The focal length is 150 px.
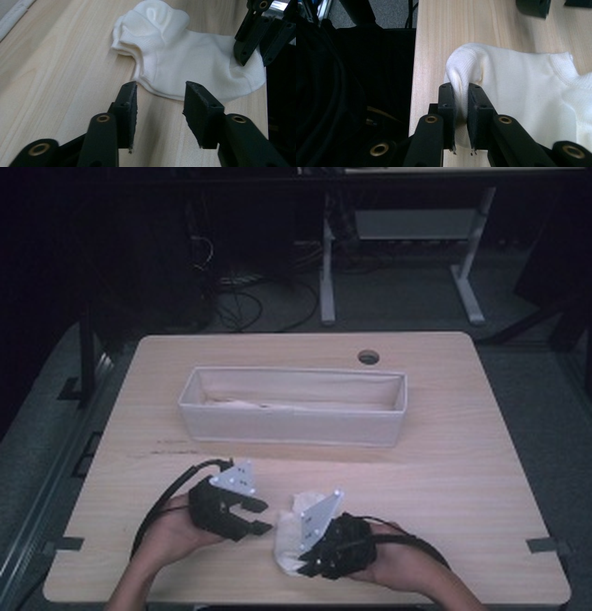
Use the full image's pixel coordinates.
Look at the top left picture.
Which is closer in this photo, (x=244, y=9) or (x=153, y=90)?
(x=153, y=90)

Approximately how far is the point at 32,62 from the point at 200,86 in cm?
16.0

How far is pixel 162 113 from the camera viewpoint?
0.471ft

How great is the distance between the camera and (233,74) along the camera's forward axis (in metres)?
0.13

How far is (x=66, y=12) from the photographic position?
176 millimetres

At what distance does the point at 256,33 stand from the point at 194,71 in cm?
5.6

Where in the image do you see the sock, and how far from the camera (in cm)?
[181,65], 15.6 cm

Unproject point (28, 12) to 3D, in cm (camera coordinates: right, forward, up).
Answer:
(-13.6, 17.2, 8.2)

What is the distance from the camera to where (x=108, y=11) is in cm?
18.2

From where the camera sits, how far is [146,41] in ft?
0.49

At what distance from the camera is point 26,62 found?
15.0 cm

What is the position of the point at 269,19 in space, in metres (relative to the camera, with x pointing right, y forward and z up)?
(0.091, 0.113, 0.048)

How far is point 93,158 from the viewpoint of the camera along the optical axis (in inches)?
1.96

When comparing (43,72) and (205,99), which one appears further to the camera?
(43,72)

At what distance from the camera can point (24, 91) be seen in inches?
5.51

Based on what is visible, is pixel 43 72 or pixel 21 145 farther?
pixel 43 72

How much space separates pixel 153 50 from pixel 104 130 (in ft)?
0.35

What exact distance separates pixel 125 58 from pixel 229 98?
105 mm
